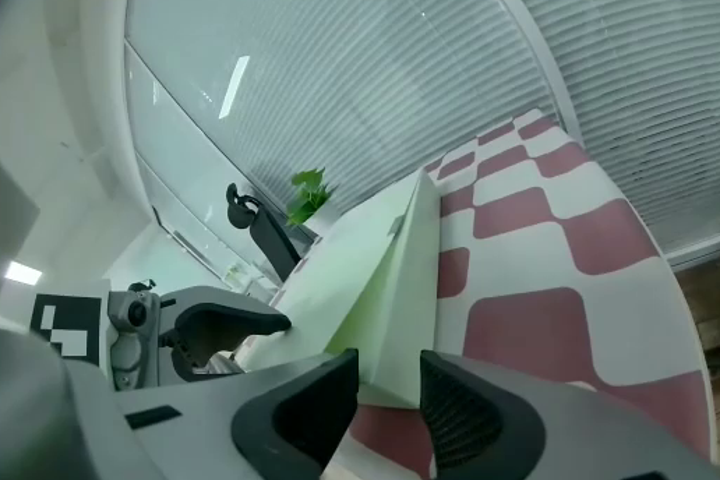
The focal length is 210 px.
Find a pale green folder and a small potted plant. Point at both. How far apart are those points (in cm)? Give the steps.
Pale green folder: pixel (363, 292), depth ≈ 15.5 cm
Small potted plant: pixel (311, 211), depth ≈ 58.2 cm
Gap in the image plane ≈ 23.1 cm
Depth gap = 58.2 − 15.5 = 42.7 cm
Straight-line distance = √(gap in the image plane² + depth gap²) = √(23.1² + 42.7²) = 48.5 cm
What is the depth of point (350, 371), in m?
0.098
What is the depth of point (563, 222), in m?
0.153
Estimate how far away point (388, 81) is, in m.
0.447
